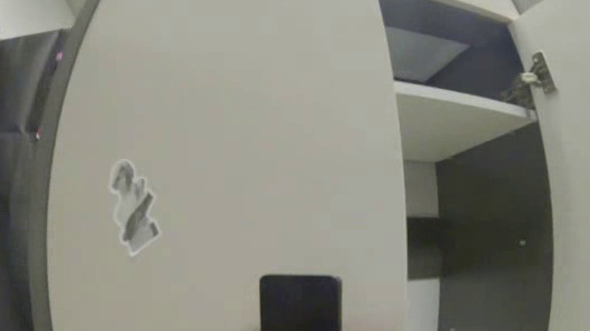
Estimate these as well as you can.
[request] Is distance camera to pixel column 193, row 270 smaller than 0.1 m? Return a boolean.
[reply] false
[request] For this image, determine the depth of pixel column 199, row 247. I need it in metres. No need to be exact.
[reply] roughly 0.15 m
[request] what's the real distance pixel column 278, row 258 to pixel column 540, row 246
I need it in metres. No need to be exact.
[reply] roughly 0.33 m
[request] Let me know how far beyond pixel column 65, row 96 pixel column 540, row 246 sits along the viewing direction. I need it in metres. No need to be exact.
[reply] roughly 0.16 m
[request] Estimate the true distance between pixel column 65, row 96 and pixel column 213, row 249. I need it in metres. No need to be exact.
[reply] roughly 0.12 m
